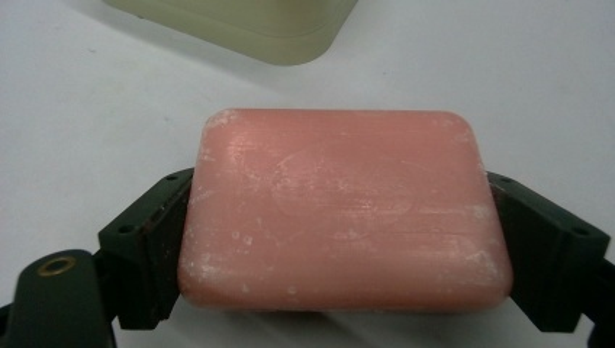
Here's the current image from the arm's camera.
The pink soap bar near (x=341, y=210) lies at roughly 69 mm from the camera.
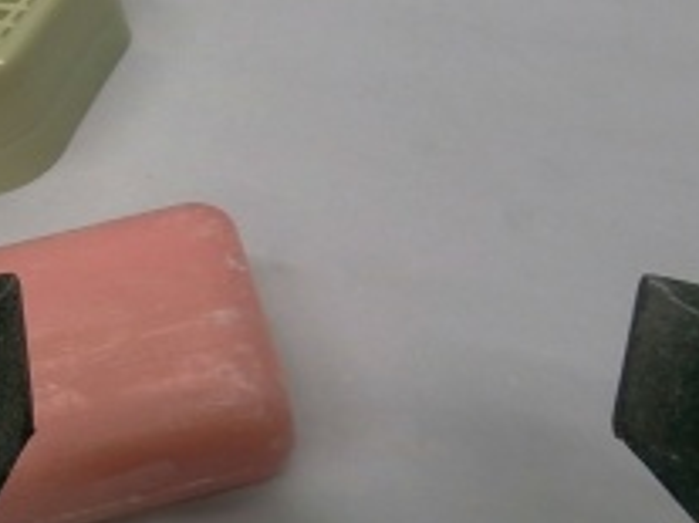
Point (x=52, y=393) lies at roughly 115 mm from the camera.
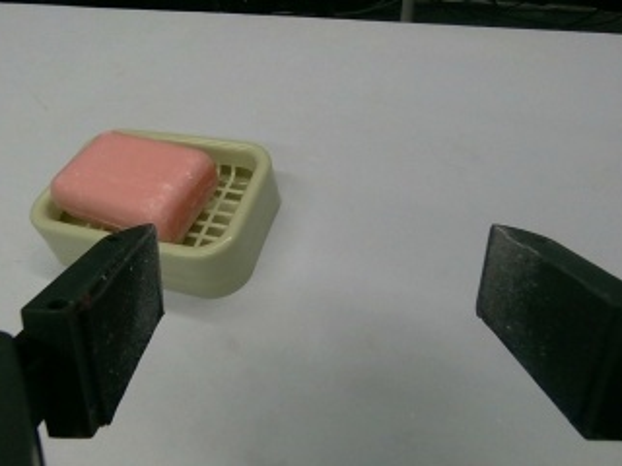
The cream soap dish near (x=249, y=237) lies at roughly 213 mm from the camera.
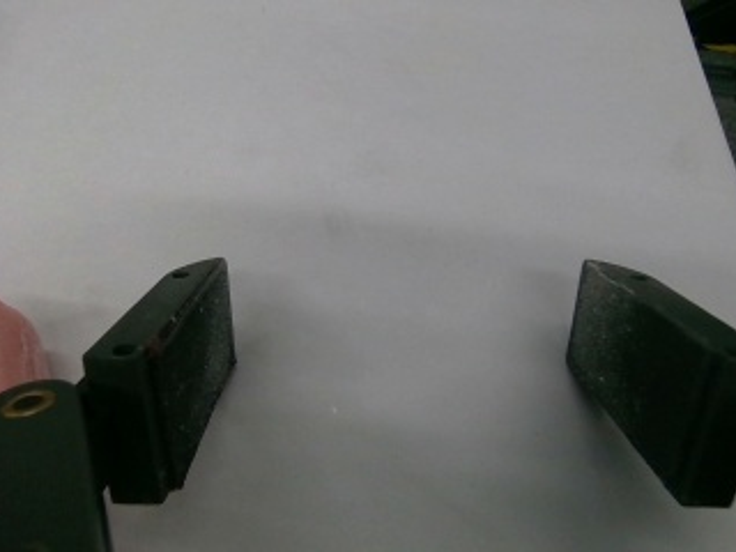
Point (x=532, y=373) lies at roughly 105 mm from the camera.
